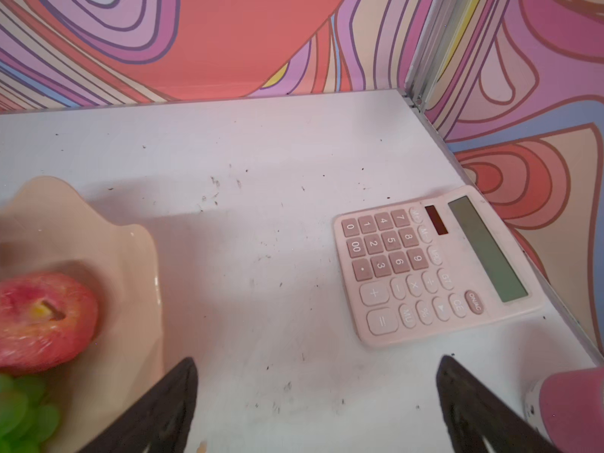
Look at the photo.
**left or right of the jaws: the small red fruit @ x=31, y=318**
For the small red fruit @ x=31, y=318, it's left.

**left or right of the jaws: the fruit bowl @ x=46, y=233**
For the fruit bowl @ x=46, y=233, it's left.

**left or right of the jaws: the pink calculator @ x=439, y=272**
For the pink calculator @ x=439, y=272, it's right.

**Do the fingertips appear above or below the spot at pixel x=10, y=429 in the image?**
In the image, the fingertips are above the spot at pixel x=10, y=429.

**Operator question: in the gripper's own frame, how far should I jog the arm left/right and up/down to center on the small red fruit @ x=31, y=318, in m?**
Go 0.176m to the left and 0.029m down.

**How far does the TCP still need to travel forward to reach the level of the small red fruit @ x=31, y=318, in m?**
Around 0.051m to go.

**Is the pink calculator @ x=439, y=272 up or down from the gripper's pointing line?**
Shift down.

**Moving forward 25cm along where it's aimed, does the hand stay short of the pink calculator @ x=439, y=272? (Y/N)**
N.

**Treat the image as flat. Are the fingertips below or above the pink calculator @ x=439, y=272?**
In the image, the fingertips are below the pink calculator @ x=439, y=272.

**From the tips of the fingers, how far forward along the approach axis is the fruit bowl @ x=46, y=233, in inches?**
4.6in along the approach axis.

